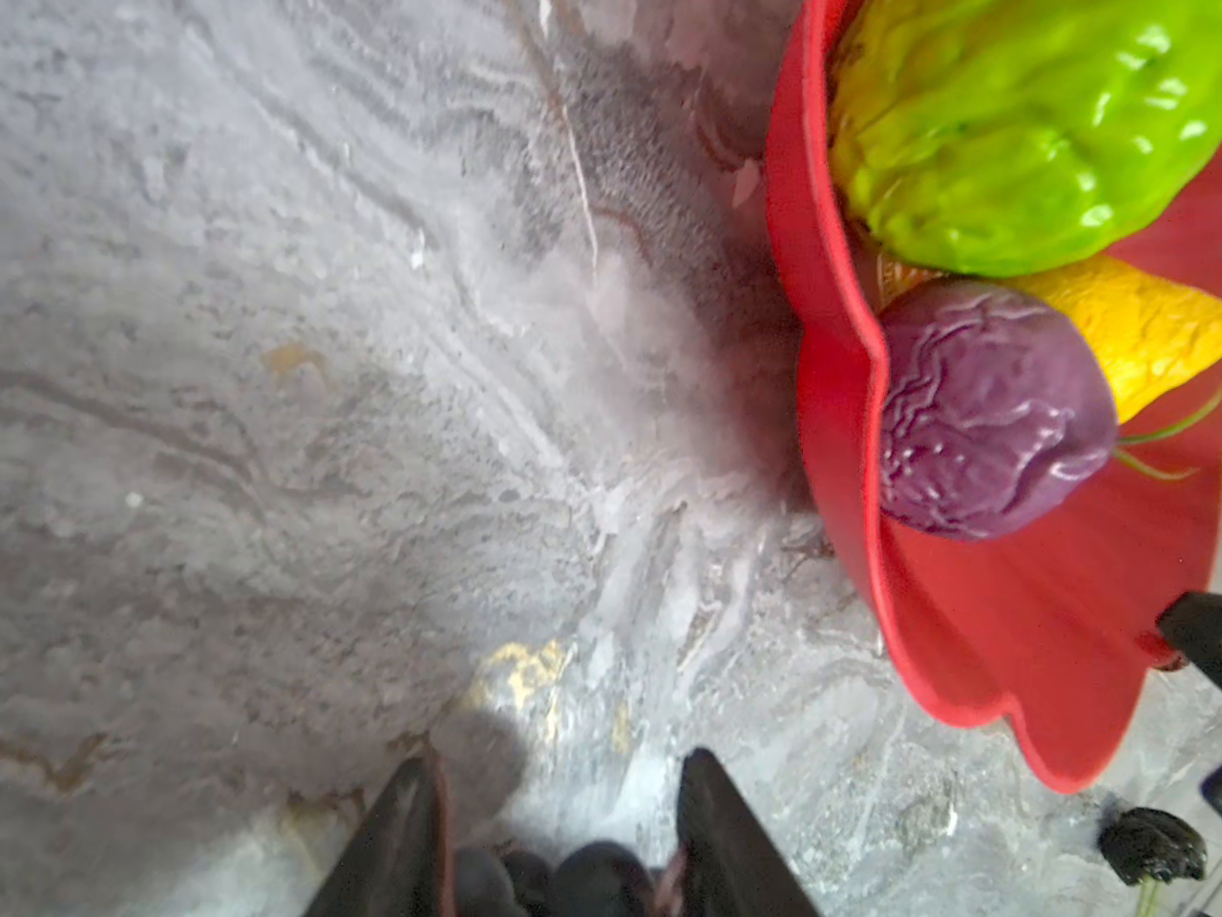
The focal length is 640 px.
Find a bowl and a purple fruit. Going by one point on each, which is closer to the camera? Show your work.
Bowl: pixel (1016, 622), depth ≈ 18.7 cm
Purple fruit: pixel (997, 418), depth ≈ 13.7 cm
Depths: 13.7 < 18.7
Closer: purple fruit
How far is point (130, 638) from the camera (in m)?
0.094
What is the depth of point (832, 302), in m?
0.107
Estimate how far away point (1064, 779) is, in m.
0.153
